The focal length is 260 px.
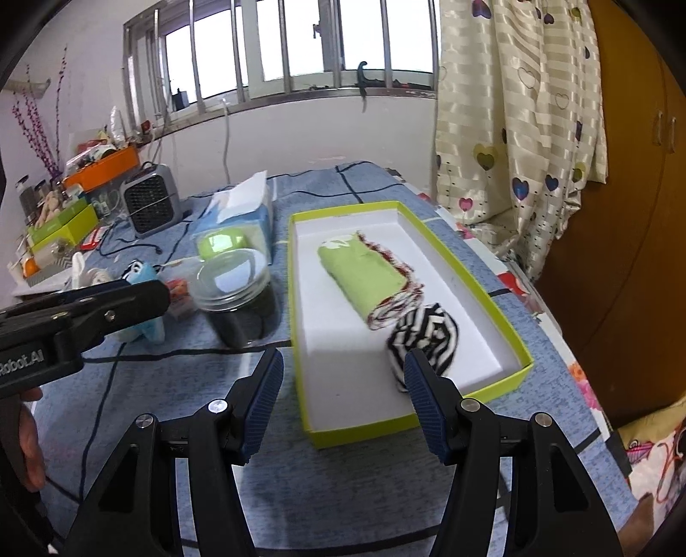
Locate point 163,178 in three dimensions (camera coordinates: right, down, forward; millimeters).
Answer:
(-327, -203, 375)

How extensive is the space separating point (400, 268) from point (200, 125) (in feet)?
2.562

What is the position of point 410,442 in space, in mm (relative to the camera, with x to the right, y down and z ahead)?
(43, 96, 141)

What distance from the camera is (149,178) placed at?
1.183 ft

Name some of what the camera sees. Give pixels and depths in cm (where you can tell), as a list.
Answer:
- green rolled cloth (365, 274): 21.7 cm
- striped sock roll (425, 339): 16.4 cm
- box (523, 342)

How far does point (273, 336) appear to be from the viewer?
8.60 inches

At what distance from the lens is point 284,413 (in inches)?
6.40

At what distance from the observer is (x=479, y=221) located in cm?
66.1

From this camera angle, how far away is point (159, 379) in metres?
0.180

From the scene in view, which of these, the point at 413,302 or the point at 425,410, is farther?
the point at 413,302

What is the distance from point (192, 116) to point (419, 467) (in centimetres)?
93.6

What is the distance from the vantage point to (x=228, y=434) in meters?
0.066

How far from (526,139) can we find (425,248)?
0.411 metres

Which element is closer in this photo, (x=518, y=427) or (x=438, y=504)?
(x=518, y=427)

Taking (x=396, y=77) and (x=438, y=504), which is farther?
(x=396, y=77)

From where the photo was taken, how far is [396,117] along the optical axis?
0.611 meters

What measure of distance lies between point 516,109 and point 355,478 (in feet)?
2.131

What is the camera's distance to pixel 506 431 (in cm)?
6.3
